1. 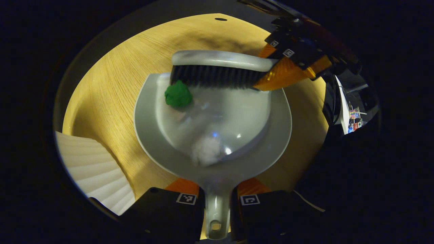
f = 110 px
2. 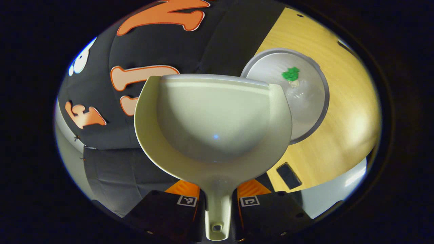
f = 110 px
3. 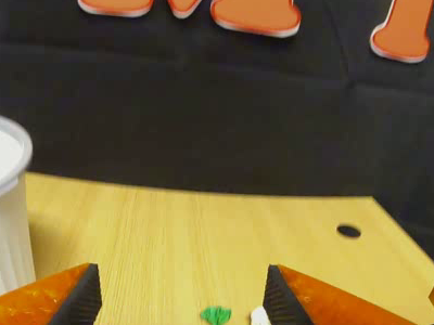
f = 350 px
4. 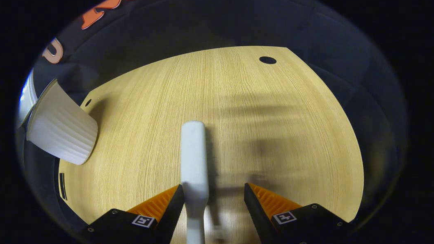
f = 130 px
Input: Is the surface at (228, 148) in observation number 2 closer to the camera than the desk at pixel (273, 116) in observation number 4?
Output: Yep.
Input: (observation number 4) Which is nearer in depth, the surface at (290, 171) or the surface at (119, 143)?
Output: The surface at (290, 171).
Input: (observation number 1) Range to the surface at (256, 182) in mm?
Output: 94 mm.
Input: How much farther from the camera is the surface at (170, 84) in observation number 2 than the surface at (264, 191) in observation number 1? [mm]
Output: 56 mm.
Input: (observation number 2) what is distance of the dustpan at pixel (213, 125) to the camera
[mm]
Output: 139 mm.
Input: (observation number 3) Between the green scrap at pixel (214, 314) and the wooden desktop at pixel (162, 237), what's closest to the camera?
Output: The green scrap.
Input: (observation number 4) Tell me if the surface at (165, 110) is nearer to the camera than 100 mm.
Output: Nope.
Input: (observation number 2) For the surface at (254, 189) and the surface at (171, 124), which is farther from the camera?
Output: The surface at (171, 124).
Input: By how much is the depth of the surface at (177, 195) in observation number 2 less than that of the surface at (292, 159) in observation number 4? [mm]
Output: 118 mm.
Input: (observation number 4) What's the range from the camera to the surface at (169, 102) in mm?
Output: 289 mm.
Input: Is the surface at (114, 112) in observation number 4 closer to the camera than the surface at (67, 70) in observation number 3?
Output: Yep.
